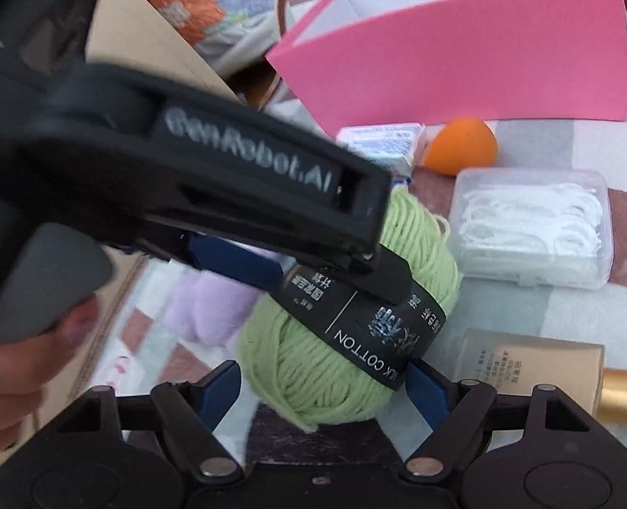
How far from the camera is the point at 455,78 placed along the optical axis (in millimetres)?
215

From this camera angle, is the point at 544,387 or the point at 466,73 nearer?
the point at 544,387

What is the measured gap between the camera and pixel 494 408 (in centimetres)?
7.8

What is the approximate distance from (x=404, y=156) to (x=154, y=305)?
11.89 inches

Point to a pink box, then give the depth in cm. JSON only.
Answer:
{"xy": [460, 63], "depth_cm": 20.1}

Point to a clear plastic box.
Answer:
(532, 227)

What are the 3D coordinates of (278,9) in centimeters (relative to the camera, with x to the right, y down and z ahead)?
(-5.9, -40.8, 47.1)

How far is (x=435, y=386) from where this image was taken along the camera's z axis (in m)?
0.101

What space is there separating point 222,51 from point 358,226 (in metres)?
0.631

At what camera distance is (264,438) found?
0.199m

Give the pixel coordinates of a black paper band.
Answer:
[371,339]

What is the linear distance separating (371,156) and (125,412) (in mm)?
236

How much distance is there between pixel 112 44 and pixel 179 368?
1.466 ft

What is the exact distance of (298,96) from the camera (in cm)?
29.6

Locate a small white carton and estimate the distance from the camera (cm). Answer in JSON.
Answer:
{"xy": [380, 145], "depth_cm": 25.9}

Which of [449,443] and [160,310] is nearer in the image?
[449,443]

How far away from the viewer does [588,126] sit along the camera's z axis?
0.605 ft

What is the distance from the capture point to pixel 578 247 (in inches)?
5.17

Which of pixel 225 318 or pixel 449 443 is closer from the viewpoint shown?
pixel 449 443

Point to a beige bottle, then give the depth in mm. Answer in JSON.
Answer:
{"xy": [530, 367], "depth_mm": 113}

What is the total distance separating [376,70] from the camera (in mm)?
239

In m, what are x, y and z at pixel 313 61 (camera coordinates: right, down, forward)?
(-0.001, -0.158, 0.253)
